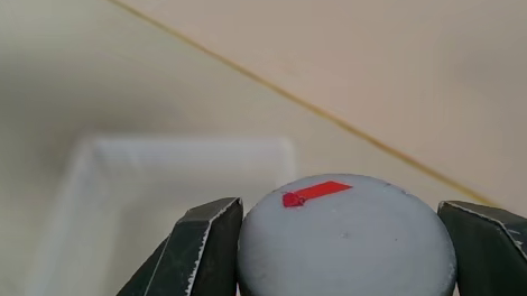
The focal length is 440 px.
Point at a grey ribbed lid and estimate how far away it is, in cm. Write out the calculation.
Position in the image: (348, 266)
Opposite edges: (239, 258), (455, 278)
Apparent size = √((455 - 239)² + (278 - 258)²) = 217 px
Physical size ≈ 4.2 cm
Depth = focal length · physical size / apparent size = 440 · 4.2 / 217 = 8.5 cm
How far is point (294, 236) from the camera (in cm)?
9.3
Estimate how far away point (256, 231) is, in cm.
9.4
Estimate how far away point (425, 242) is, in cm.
9.2
